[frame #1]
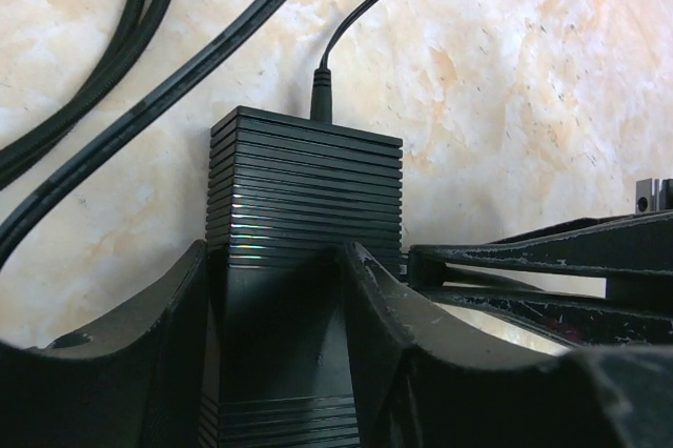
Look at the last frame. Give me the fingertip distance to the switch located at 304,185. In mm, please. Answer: ~24 millimetres
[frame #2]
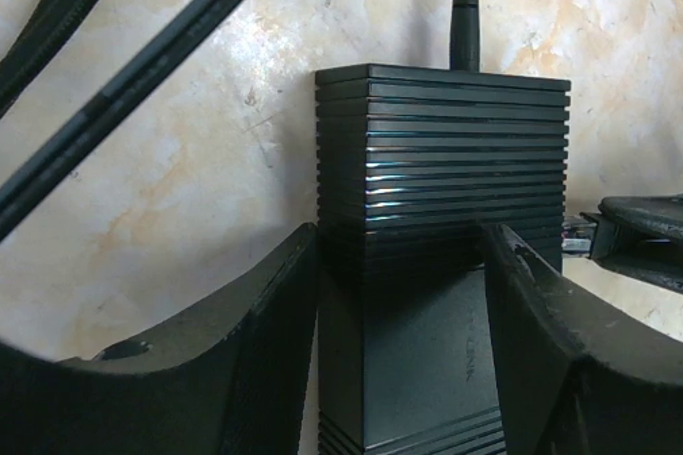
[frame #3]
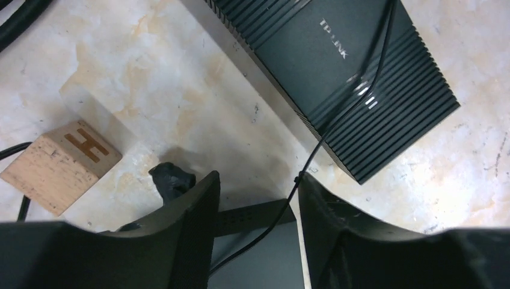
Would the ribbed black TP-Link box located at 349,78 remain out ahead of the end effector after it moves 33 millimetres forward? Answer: nope
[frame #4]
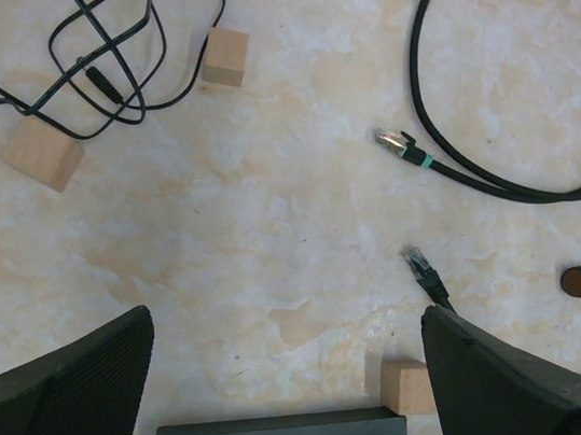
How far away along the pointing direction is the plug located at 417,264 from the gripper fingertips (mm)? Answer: ~128 millimetres
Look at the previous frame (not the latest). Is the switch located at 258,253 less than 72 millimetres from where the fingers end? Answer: yep
